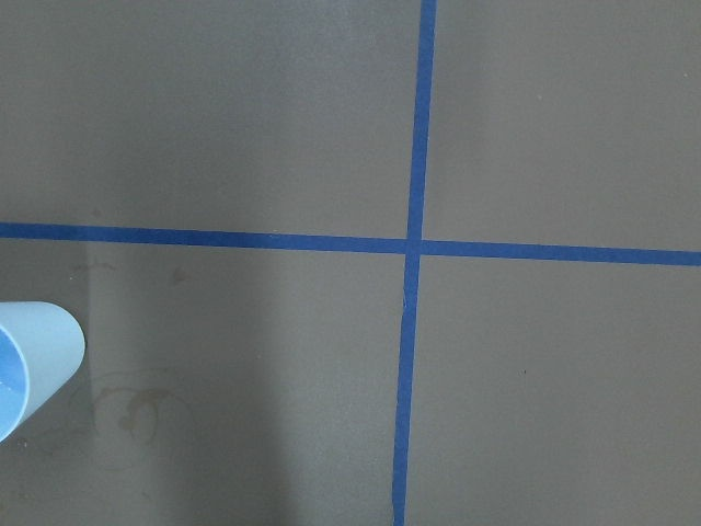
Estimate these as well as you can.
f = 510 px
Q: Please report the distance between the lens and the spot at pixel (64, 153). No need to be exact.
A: 32 cm
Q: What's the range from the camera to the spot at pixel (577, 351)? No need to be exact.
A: 35 cm
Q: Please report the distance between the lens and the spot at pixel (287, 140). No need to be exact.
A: 33 cm
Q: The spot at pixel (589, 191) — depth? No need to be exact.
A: 34 cm
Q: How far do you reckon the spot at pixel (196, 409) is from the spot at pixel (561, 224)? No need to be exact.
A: 28 cm
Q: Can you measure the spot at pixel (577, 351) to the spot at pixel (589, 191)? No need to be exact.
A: 11 cm
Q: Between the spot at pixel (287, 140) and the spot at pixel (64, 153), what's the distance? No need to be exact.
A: 14 cm
